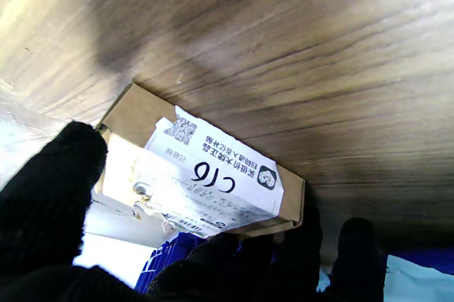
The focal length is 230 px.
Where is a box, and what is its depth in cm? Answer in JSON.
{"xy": [244, 192], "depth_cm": 10.5}
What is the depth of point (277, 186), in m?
0.114
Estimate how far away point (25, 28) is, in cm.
10.7
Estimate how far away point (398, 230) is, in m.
0.156
